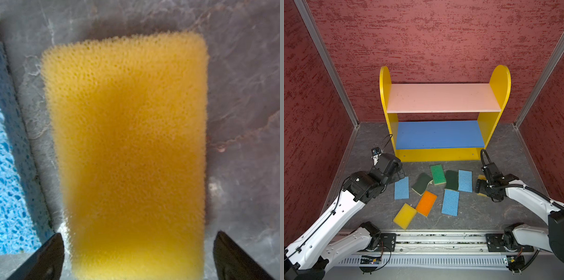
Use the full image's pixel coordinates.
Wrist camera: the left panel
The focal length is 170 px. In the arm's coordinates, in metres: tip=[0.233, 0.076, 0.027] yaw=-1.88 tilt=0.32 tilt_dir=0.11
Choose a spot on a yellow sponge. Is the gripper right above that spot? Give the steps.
Yellow sponge: pixel (127, 145)
Spot straight below the gripper: (134, 244)
Gap right in the picture: about -0.003 m
Gap up in the picture: about 0.052 m
Picture right, in the arm's axes = (cos(yaw), sin(yaw)) = (cos(-1.88), sin(-1.88)) = (-0.304, -0.953)
Picture up, in the arm's axes = (-sin(yaw), cos(yaw)) = (0.953, -0.304)
Move = gap right * picture right + gap up * picture up = -0.003 * (-0.304, -0.953) + 0.052 * (0.953, -0.304) = (0.050, -0.013) m
Goal = tip + move = (0.233, 0.076) + (0.050, -0.013) = (0.283, 0.063) m
Length of the move = sqrt(0.050^2 + (-0.013)^2) = 0.052 m
Lined up (within 0.02 m)? 0.052 >= 0.02, so no
